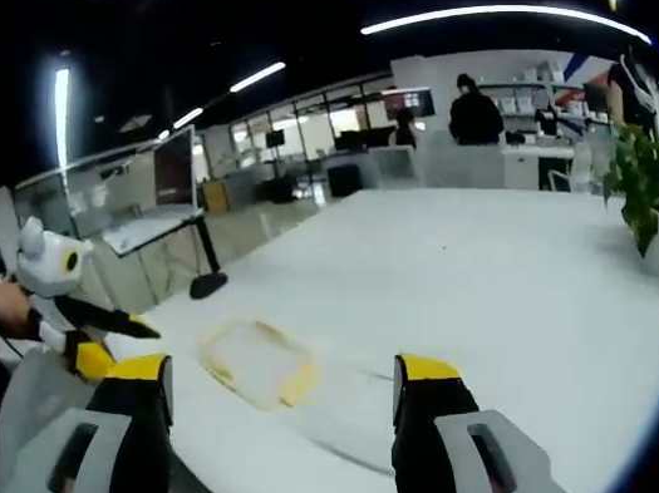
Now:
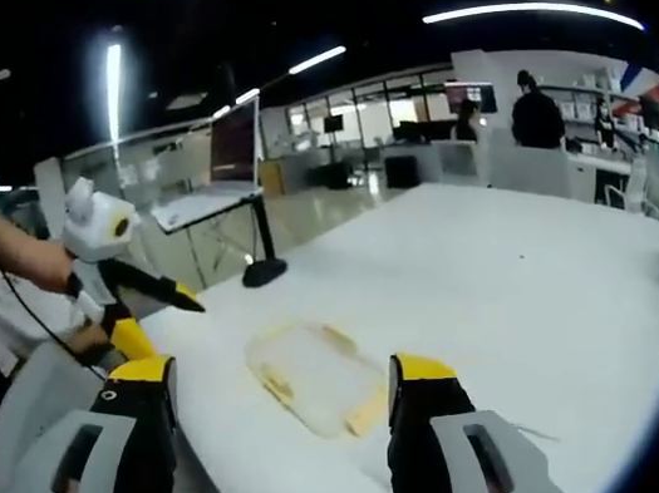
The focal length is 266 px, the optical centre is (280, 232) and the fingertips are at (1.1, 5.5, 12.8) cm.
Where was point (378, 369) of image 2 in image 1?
[307, 354]
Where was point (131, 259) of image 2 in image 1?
[83, 294]
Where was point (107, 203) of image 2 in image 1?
[56, 240]
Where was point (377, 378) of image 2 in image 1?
[306, 360]
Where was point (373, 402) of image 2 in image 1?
[304, 380]
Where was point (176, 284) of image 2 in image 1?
[128, 314]
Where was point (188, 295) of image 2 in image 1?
[140, 322]
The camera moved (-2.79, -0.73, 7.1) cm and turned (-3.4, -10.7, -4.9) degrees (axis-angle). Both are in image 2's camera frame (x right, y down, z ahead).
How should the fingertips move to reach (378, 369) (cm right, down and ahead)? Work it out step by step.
In image 1: (307, 354)
Lens distortion: too large to triangulate
Depth by eye ≈ 26.7 cm
Right of the camera ≈ 11.4 cm
Down from the camera ≈ 16.0 cm
From the fingertips = (right, down, depth) − fingertips = (11.4, 16.0, 26.7) − (1.1, 5.5, 12.8) = (10.3, 10.5, 13.9) cm
Between the fingers? no
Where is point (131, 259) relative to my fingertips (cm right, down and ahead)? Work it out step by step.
In image 1: (83, 294)
Lens distortion: too large to triangulate
Depth by eye ≈ 28.7 cm
Right of the camera ≈ -18.2 cm
Down from the camera ≈ 3.2 cm
From the fingertips = (right, down, depth) − fingertips = (-18.2, 3.2, 28.7) − (1.1, 5.5, 12.8) = (-19.3, -2.3, 15.9) cm
Between the fingers? no
